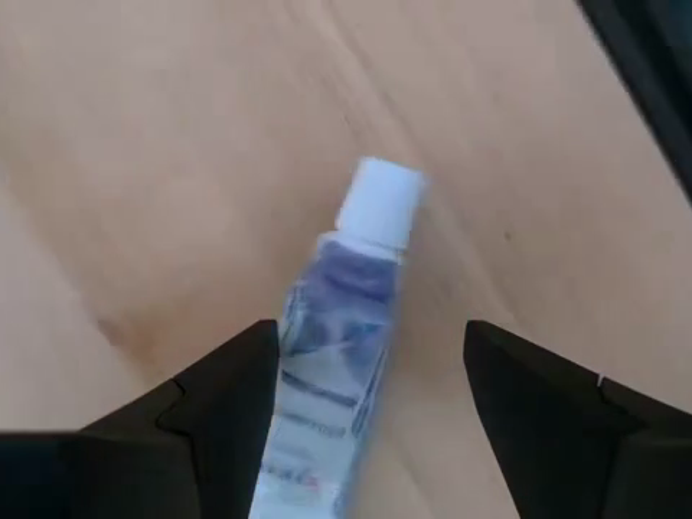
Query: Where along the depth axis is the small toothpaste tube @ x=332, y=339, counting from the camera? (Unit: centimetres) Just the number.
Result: 10.9
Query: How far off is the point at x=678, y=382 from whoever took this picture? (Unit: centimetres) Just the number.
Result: 12.9
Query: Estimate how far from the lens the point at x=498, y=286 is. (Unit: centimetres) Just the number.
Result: 12.4
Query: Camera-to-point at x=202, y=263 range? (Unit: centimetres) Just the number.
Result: 11.9
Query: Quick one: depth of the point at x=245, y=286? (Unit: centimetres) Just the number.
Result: 12.0
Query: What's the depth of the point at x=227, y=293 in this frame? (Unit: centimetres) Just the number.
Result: 12.0
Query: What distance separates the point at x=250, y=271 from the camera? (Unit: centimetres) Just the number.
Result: 12.0
